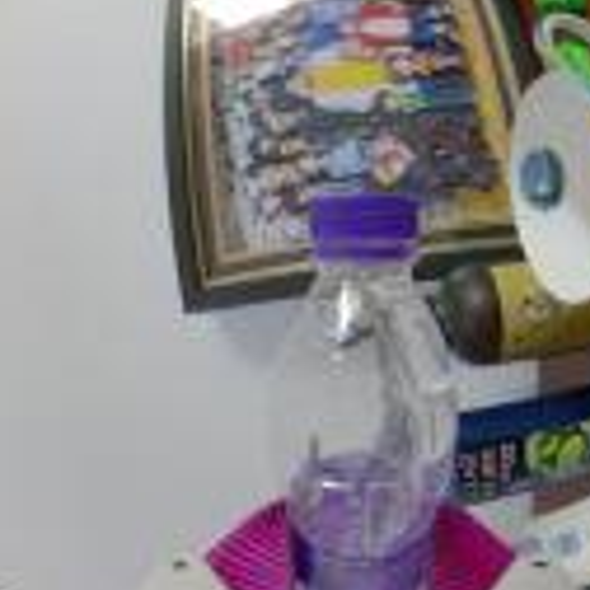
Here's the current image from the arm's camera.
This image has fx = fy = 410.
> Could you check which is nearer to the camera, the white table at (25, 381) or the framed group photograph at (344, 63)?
the framed group photograph
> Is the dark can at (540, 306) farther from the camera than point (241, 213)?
nope
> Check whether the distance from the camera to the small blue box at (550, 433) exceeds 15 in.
nope
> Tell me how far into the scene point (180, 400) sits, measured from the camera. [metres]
0.443 m
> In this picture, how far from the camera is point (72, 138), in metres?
0.435 m
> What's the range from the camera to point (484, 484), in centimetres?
22.8 cm
